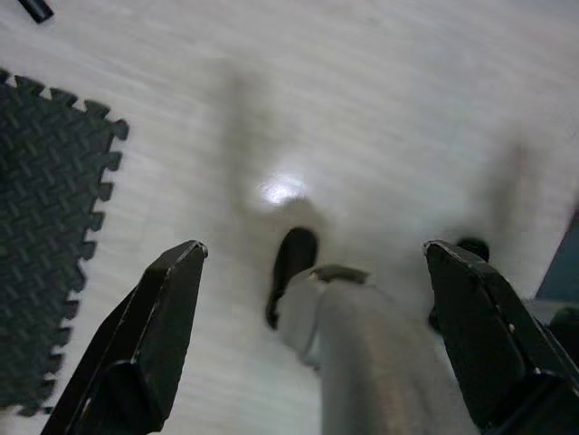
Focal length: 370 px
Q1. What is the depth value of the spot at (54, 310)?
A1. 0.621m or so.

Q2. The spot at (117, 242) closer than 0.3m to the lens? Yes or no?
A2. No

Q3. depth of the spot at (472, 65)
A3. About 0.622m.

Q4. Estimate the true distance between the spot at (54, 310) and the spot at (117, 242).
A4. That's roughly 0.159m.

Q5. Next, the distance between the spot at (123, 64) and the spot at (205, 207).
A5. About 0.264m apart.

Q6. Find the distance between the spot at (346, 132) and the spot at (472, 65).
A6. Somewhere around 0.242m.

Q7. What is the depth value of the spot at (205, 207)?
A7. It's about 0.628m away.

